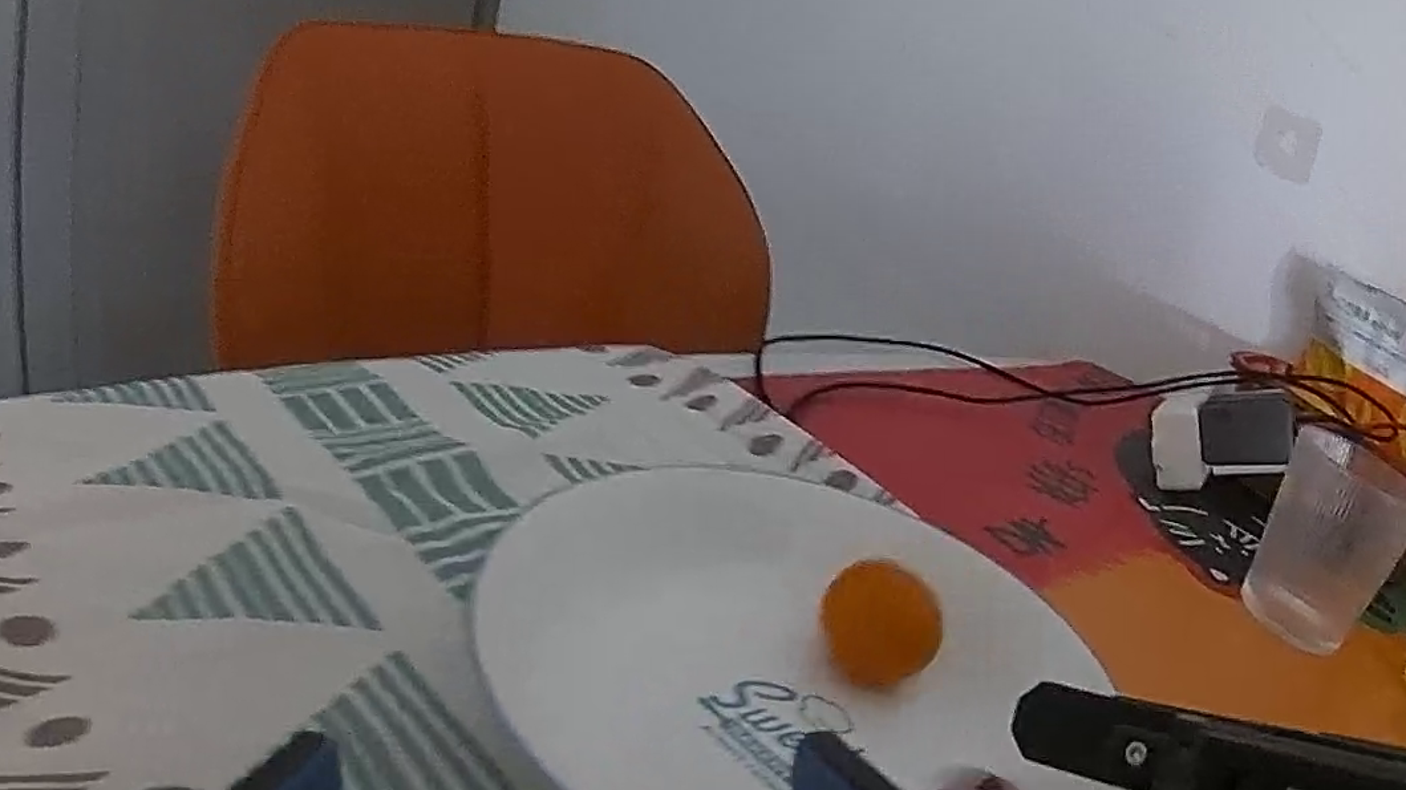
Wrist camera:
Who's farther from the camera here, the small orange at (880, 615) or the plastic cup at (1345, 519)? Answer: the plastic cup
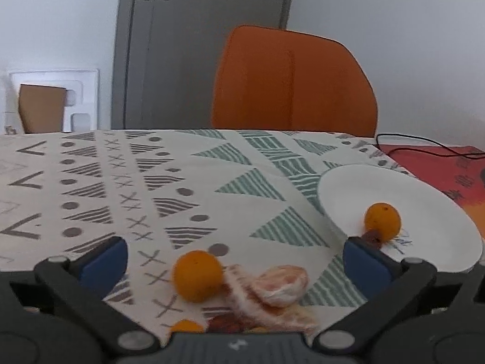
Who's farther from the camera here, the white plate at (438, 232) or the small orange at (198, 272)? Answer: the white plate
